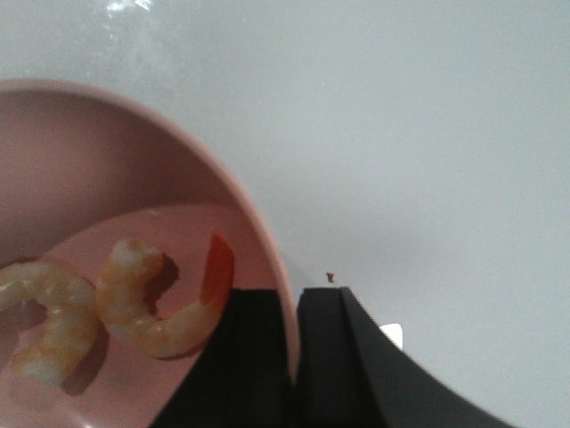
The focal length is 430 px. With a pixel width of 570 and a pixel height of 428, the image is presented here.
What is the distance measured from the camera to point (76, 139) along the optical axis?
0.140 meters

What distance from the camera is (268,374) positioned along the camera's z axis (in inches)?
3.08

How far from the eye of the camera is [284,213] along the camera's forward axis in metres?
0.170

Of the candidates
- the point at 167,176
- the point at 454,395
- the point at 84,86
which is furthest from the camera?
the point at 167,176

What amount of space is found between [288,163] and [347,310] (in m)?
0.085

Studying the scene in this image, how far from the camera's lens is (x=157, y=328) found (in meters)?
0.160

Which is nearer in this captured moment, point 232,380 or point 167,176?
point 232,380

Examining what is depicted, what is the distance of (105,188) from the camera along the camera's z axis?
15.9cm

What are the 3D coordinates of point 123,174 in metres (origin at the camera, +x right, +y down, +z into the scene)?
(-0.059, -0.011, 0.156)

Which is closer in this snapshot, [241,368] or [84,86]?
[241,368]

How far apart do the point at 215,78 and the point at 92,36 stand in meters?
0.050

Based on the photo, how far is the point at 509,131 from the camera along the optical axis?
6.89 inches

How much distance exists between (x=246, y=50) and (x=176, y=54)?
0.089ft

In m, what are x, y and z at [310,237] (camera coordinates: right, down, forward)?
(0.008, 0.013, 0.169)

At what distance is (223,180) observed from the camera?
16.8cm

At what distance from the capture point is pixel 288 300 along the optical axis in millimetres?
104

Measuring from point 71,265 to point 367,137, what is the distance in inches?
4.90

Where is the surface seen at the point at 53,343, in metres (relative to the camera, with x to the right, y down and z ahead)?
(-0.084, 0.050, 0.158)

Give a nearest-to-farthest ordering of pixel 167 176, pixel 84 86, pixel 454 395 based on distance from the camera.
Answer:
pixel 454 395, pixel 84 86, pixel 167 176

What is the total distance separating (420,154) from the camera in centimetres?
17.3

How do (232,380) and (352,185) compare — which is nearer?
(232,380)

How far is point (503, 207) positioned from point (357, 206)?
58 millimetres

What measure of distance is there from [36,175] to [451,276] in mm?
154
